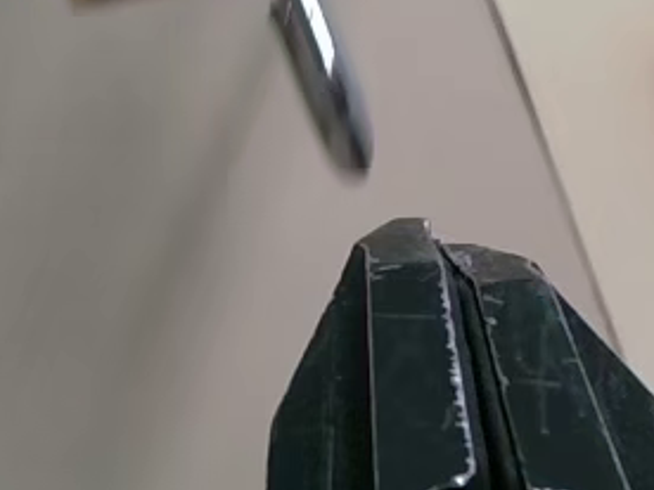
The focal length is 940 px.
Judging by depth only, is pixel (396, 360) nearer to the viewer than pixel (226, 214)? Write 1 for yes and 0 for no.
Answer: 1
Judging by depth only, is pixel (164, 308) nearer to the viewer than pixel (558, 57)? Write 1 for yes and 0 for no.
Answer: 1
Judging by depth only, is pixel (588, 79) nearer to the viewer than pixel (195, 233)? Write 1 for yes and 0 for no.
Answer: 0
Estimate how far pixel (164, 308) lies from pixel (114, 332) in the physical scene. Give it in cm. Digits only.
Answer: 1.4
Checking: how far is pixel (588, 79) from pixel (195, 233), in cm? Digits only.
Answer: 17.2
